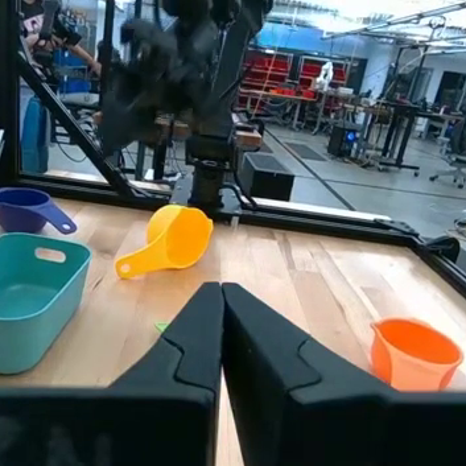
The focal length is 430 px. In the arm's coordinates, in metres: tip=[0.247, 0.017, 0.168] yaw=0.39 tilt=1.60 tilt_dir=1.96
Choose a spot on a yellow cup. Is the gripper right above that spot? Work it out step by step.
Yellow cup: pixel (176, 238)
Where the gripper would land: below the picture
Gap right in the picture ~ 0.006 m
Gap up in the picture ~ 0.402 m
Picture right, in the arm's axes = (cos(yaw), sin(yaw)) = (cos(0.39), sin(0.39)) = (0.925, 0.380)
Picture up, in the arm's axes = (-sin(yaw), cos(yaw)) = (-0.380, 0.925)
Move = gap right * picture right + gap up * picture up = 0.006 * (0.925, 0.380) + 0.402 * (-0.380, 0.925) = (-0.147, 0.374) m
Goal = tip + move = (0.247, 0.017) + (-0.147, 0.374) = (0.100, 0.391) m
Length of the move = sqrt((-0.147)**2 + 0.374**2) = 0.402 m
Lined up (within 0.02 m)? 0.402 >= 0.02, so no
